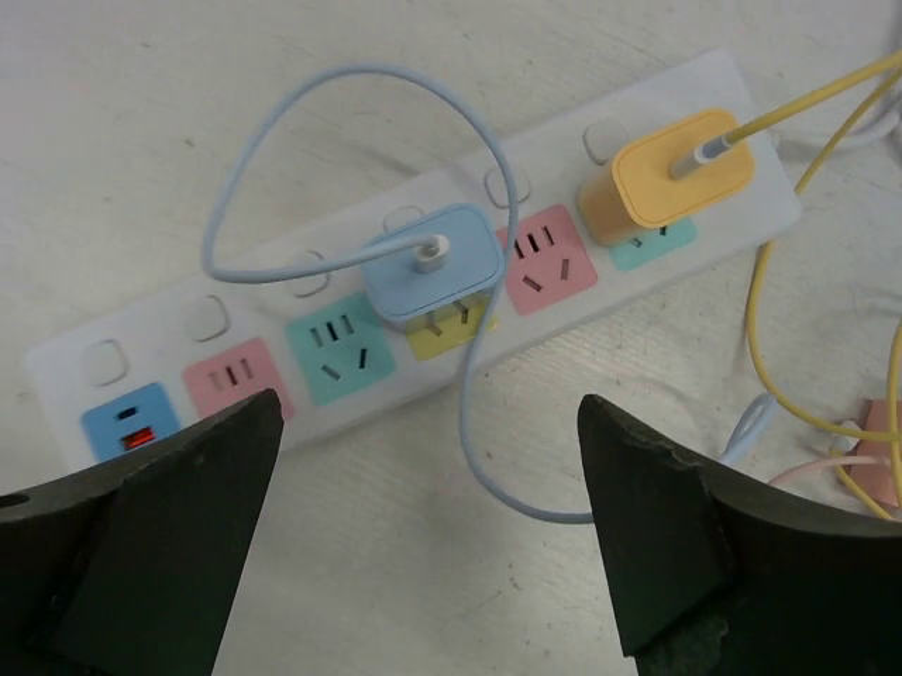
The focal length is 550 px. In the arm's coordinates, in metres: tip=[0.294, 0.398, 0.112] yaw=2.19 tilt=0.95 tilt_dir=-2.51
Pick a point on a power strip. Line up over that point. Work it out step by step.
Power strip: pixel (158, 365)
Spot straight below the gripper: (439, 397)
Error right in the picture ≈ -0.105 m
Error up in the picture ≈ 0.012 m
Picture right, in the arm's axes = (cos(yaw), sin(yaw)) = (cos(2.19), sin(2.19)) = (-0.580, 0.814)
Picture up, in the arm's axes = (-sin(yaw), cos(yaw)) = (-0.814, -0.580)
Move = error right × picture right + error up × picture up = -0.105 × (-0.580, 0.814) + 0.012 × (-0.814, -0.580) = (0.051, -0.092) m
Goal = tip + move = (0.294, 0.398) + (0.051, -0.092) = (0.345, 0.306) m
Length of the move = √(0.051² + (-0.092)²) = 0.105 m
Already lined up (within 0.02 m)? 0.105 ≥ 0.02, so no
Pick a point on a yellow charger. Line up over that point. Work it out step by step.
Yellow charger: pixel (634, 197)
Spot straight below the gripper: (439, 397)
Error right in the picture ≈ 0.064 m
Error up in the picture ≈ 0.066 m
Picture right, in the arm's axes = (cos(yaw), sin(yaw)) = (cos(2.19), sin(2.19)) = (-0.580, 0.814)
Picture up, in the arm's axes = (-sin(yaw), cos(yaw)) = (-0.814, -0.580)
Move = error right × picture right + error up × picture up = 0.064 × (-0.580, 0.814) + 0.066 × (-0.814, -0.580) = (-0.091, 0.014) m
Goal = tip + move = (0.294, 0.398) + (-0.091, 0.014) = (0.203, 0.412) m
Length of the move = √((-0.091)² + 0.014²) = 0.092 m
Already lined up (within 0.02 m)? 0.092 ≥ 0.02, so no
